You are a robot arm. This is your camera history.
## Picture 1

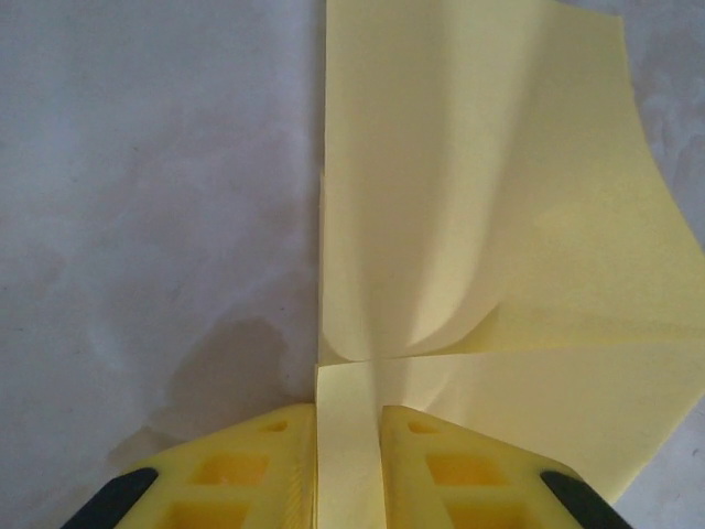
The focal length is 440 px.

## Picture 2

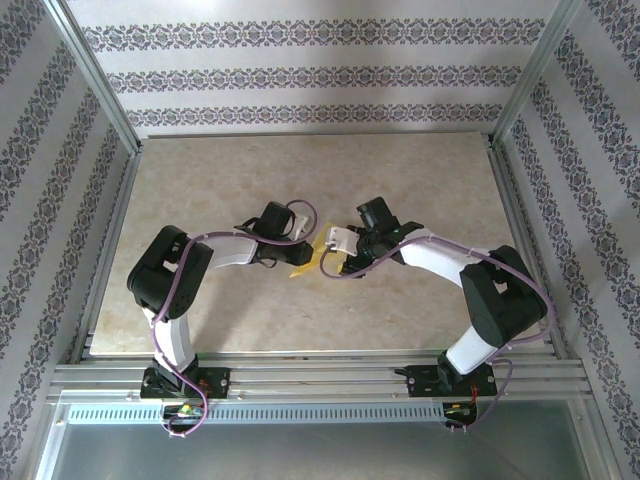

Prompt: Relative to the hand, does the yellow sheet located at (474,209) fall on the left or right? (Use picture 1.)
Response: Right.

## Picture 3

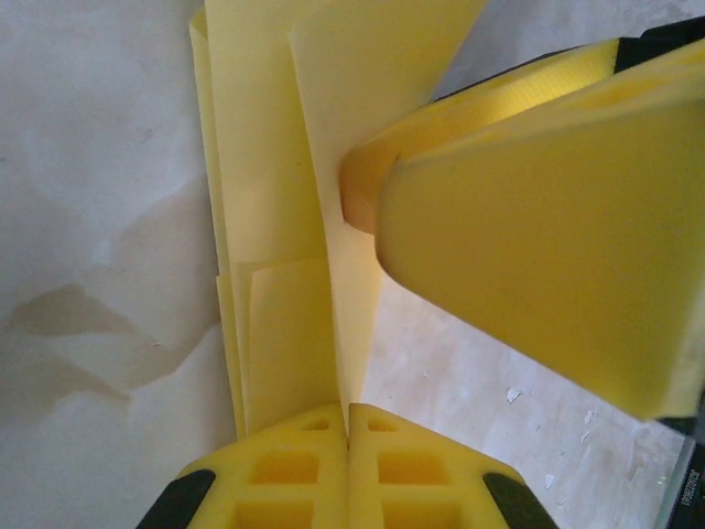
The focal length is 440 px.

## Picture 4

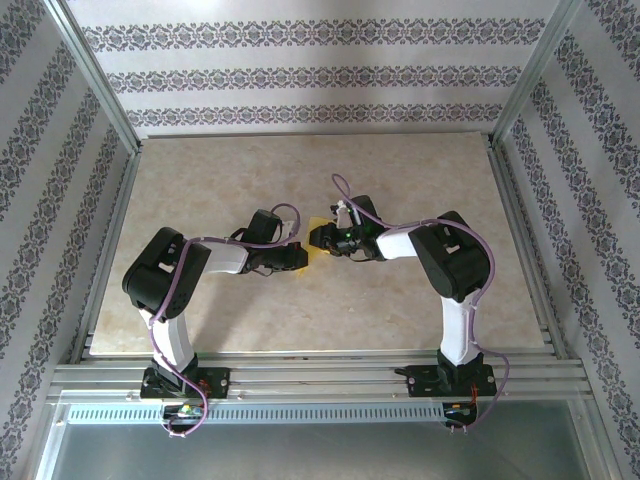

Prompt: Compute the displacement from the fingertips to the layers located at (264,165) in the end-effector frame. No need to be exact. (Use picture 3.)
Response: Left: 2 centimeters / up: 5 centimeters / forward: 2 centimeters.

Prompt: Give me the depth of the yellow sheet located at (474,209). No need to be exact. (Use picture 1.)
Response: 11 centimeters.

